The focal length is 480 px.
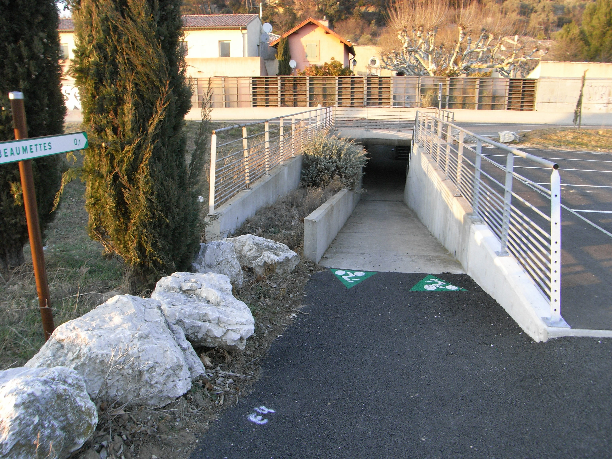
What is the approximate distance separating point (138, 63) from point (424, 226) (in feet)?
31.4

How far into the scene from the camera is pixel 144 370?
3.18 metres

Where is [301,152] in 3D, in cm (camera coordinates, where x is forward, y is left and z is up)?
(1409, 13, 226)

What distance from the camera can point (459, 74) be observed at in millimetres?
35625

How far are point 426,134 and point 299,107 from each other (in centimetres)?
1974

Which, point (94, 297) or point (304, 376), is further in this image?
point (94, 297)

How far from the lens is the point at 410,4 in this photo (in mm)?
44844

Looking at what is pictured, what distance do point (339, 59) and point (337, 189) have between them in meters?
32.1

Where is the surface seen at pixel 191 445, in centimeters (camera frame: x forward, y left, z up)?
(307, 73, -137)

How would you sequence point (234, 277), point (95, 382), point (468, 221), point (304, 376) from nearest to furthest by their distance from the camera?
point (95, 382), point (304, 376), point (234, 277), point (468, 221)

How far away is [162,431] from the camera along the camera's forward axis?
311 cm

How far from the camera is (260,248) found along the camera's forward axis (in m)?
6.38

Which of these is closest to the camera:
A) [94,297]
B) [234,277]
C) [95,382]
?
[95,382]

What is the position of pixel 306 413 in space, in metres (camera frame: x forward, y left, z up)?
(3.43, -0.01, -1.31)

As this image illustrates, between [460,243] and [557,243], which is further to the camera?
[460,243]

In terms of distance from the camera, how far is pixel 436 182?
422 inches

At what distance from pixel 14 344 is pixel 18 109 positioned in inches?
71.9

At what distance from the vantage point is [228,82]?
33.6 metres

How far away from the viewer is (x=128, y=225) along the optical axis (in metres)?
4.78

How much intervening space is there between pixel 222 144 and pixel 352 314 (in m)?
3.85

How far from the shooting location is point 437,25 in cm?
3909

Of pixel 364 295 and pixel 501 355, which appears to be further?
pixel 364 295

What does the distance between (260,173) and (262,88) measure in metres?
25.0
